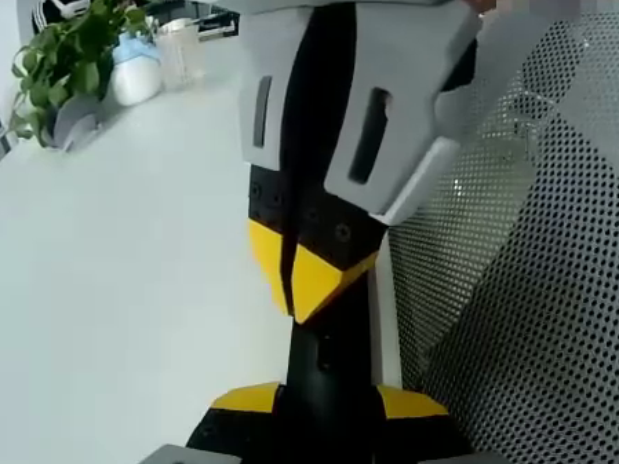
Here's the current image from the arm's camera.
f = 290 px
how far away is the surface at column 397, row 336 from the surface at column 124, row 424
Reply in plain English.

Going straight from the surface at column 124, row 424 to the surface at column 397, row 336 covers 15.8 centimetres.

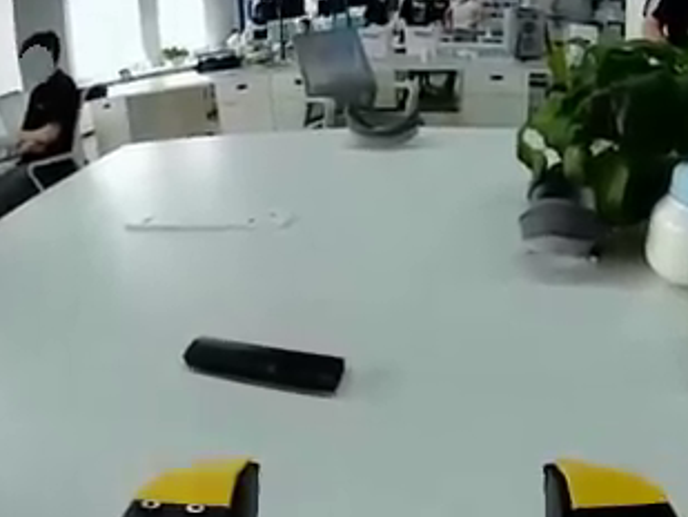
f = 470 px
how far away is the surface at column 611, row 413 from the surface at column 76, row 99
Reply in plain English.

Going straight from the surface at column 76, row 99 to the surface at column 611, row 413 covers 265.2 centimetres.

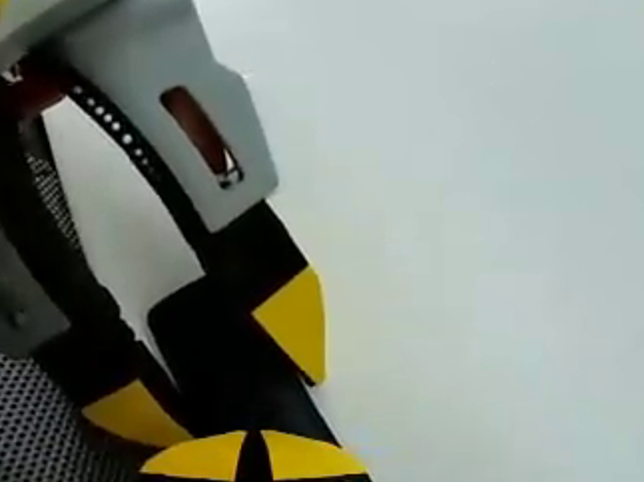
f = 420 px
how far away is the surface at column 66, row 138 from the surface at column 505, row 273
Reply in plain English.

Going straight from the surface at column 505, row 273 to the surface at column 66, row 138 covers 21.8 centimetres.

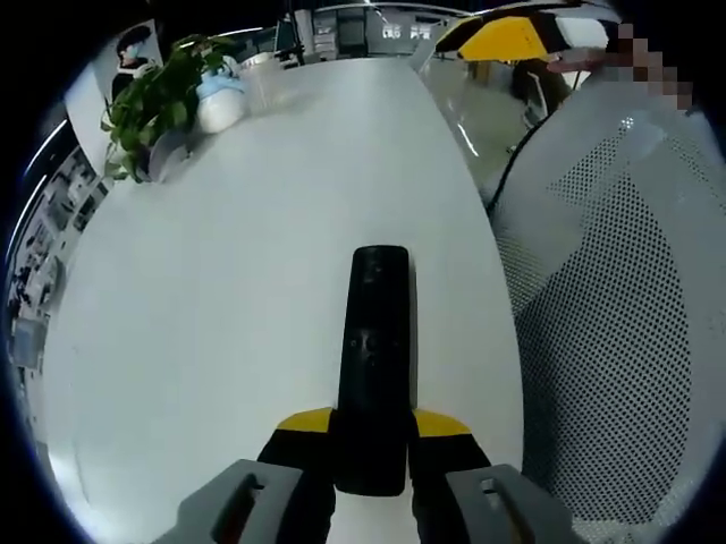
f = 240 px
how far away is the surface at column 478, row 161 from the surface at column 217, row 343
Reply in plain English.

Going straight from the surface at column 217, row 343 to the surface at column 478, row 161 covers 198.4 centimetres.

